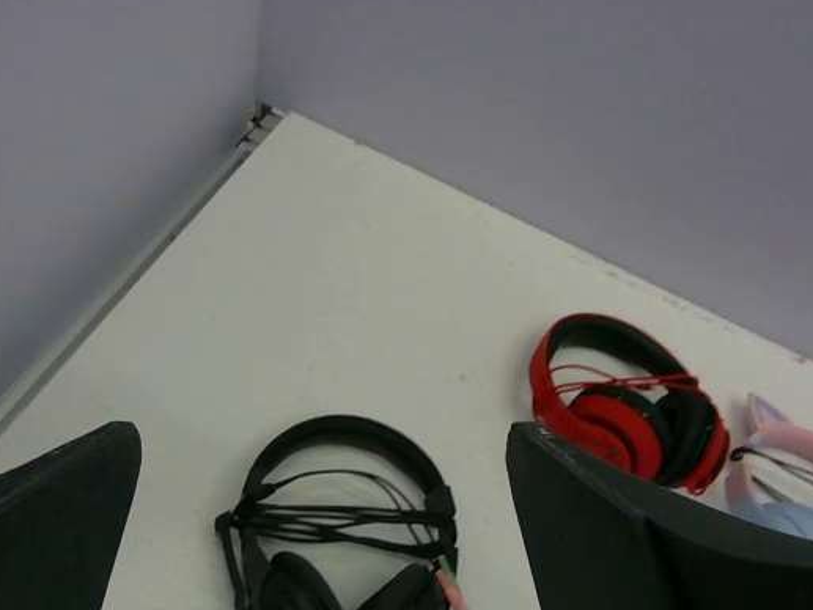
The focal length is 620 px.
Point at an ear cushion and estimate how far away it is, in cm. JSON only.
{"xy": [689, 414], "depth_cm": 49.8}
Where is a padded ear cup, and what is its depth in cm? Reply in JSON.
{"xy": [618, 409], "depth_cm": 48.4}
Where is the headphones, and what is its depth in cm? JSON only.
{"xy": [672, 440], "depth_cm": 49.4}
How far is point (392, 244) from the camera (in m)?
0.64
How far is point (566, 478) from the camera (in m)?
0.11
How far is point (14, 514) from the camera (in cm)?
9.5
